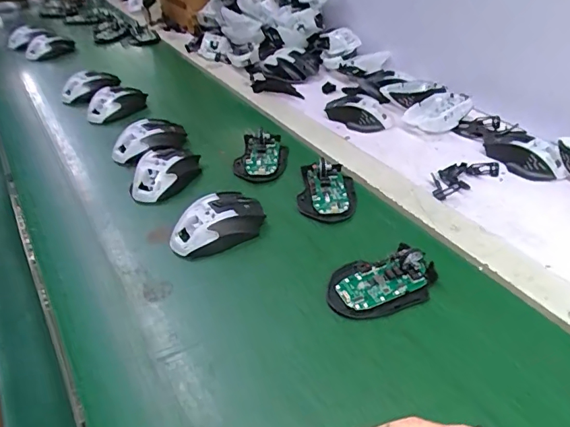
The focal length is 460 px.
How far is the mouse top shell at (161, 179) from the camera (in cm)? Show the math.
Edges: (134, 173), (200, 173)
Physical size: about 9.2 cm
Apparent size = 200 - 134 = 66 px
Depth = focal length * physical size / apparent size = 460 * 9.2 / 66 = 64.1 cm
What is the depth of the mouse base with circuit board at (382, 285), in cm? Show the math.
Edges: (328, 304), (434, 263)
Physical size: about 11.7 cm
Apparent size = sqrt((434 - 328)^2 + (304 - 263)^2) = 114 px
Depth = focal length * physical size / apparent size = 460 * 11.7 / 114 = 47.2 cm
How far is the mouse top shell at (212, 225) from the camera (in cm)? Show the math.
Edges: (169, 244), (261, 204)
Physical size: about 11.9 cm
Apparent size = sqrt((261 - 169)^2 + (244 - 204)^2) = 100 px
Depth = focal length * physical size / apparent size = 460 * 11.9 / 100 = 54.7 cm
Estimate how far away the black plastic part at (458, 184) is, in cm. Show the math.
Edges: (432, 192), (499, 164)
Physical size: about 9.7 cm
Apparent size = sqrt((499 - 432)^2 + (192 - 164)^2) = 73 px
Depth = focal length * physical size / apparent size = 460 * 9.7 / 73 = 61.1 cm
